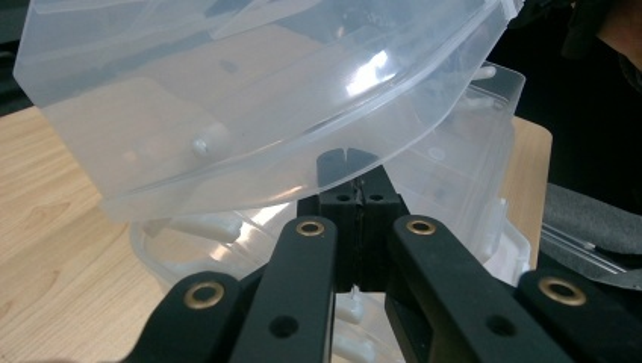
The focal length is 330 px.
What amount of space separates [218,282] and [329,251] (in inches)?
0.89

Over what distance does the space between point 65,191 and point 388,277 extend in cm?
35.9

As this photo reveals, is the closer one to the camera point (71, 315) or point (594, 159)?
point (71, 315)

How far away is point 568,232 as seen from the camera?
50.58 inches

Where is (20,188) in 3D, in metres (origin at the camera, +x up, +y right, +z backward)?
(-0.008, -0.293, -0.319)

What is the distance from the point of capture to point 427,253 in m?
0.07

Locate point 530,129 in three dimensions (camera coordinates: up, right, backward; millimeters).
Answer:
(85, 348, -536)

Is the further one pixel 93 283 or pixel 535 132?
pixel 535 132

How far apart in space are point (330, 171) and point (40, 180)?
0.37m

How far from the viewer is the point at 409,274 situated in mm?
68

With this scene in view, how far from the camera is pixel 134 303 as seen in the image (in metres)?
0.26

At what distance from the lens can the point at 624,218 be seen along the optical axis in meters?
1.37

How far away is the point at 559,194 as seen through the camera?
1.44 m

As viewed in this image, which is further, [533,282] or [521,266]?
[521,266]

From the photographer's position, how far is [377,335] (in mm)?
263

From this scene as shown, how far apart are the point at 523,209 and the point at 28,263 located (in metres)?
0.50

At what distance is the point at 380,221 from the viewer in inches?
3.37
